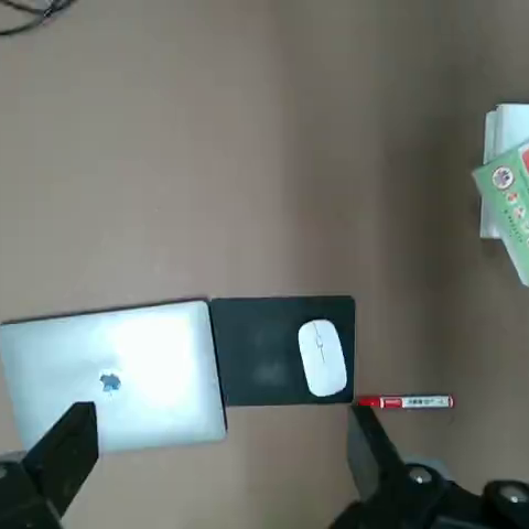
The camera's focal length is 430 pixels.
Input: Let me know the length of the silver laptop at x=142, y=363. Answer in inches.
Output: ~11.9 inches
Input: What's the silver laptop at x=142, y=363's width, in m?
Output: ~0.209 metres
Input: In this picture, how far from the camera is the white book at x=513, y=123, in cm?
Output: ~55.0 centimetres
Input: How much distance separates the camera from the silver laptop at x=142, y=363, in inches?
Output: ~24.3 inches
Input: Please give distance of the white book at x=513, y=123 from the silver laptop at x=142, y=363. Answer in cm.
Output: ~59.6 centimetres
